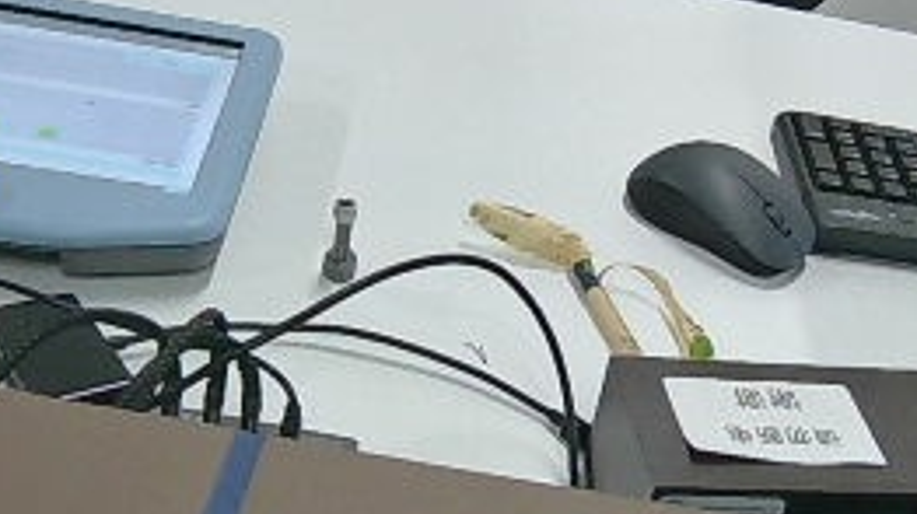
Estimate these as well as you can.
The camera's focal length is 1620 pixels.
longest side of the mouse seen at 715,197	9.9 centimetres
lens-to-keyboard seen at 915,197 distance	91.6 centimetres
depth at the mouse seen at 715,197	85.3 centimetres
